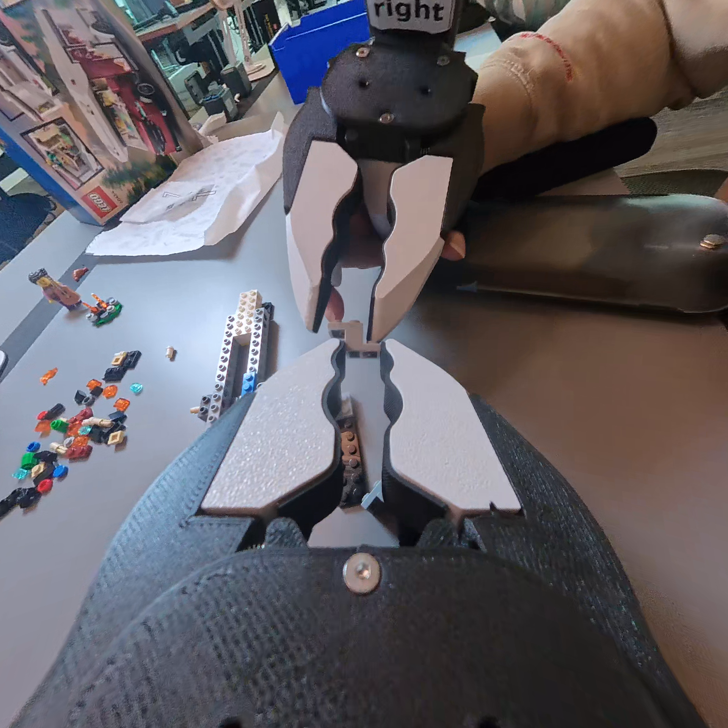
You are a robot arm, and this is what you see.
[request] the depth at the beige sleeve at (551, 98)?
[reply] Depth: 22.5 cm.
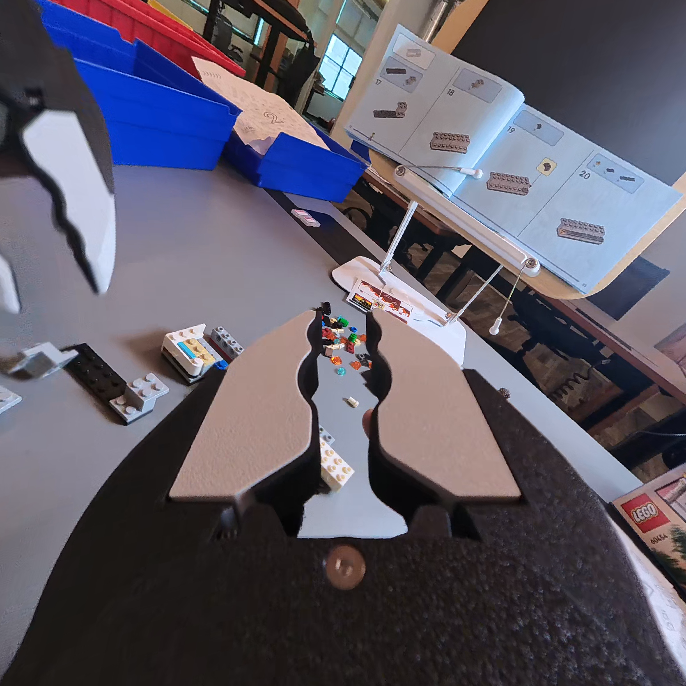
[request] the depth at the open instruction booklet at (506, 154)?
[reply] Depth: 37.2 cm.
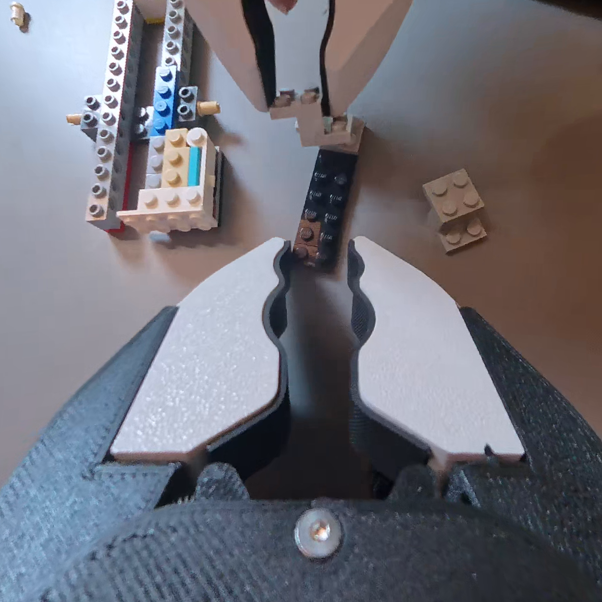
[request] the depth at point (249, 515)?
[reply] Depth: 5.5 cm.
